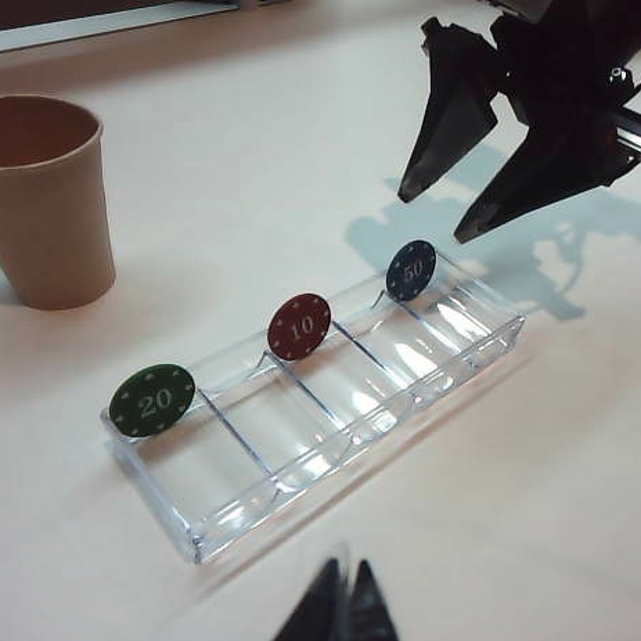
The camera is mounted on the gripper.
I'm wondering whether the red chip at <301, 324> is less wide than 6 centimetres. Return a boolean. Answer: True
the depth at the red chip at <301, 324>? Answer: 31.6 centimetres
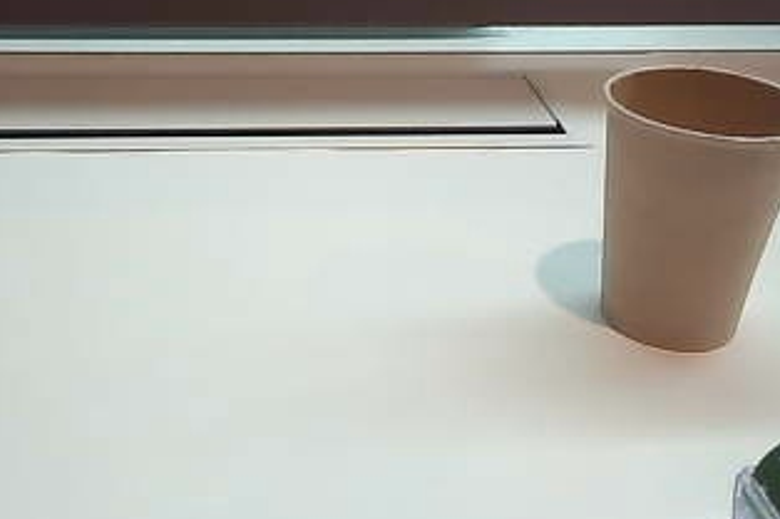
I'm wondering whether the cup at <709, 142> is less wide than 10 centimetres. Return a boolean. Answer: True
the depth at the cup at <709, 142>? Answer: 37.9 centimetres
